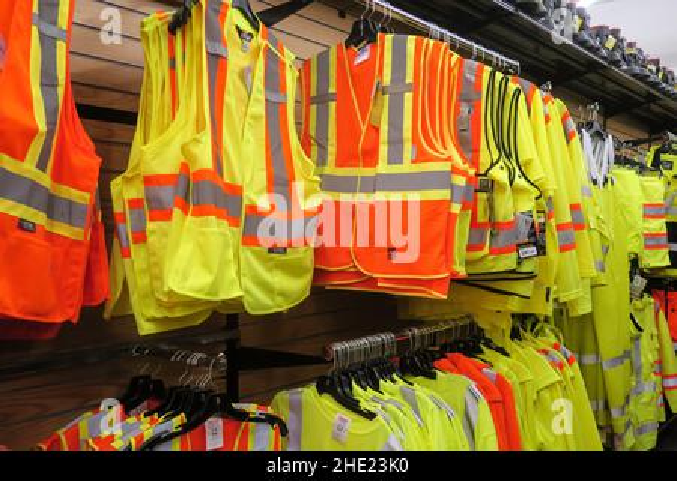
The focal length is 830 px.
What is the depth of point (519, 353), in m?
2.766
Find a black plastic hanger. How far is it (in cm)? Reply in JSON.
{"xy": [339, 397], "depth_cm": 224.3}
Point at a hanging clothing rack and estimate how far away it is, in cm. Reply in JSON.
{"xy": [399, 341], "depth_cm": 264.7}
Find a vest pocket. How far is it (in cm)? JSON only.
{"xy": [205, 262], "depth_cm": 194.7}
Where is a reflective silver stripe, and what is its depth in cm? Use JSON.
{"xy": [277, 130], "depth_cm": 216.7}
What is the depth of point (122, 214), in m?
2.062
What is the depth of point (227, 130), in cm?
204.8
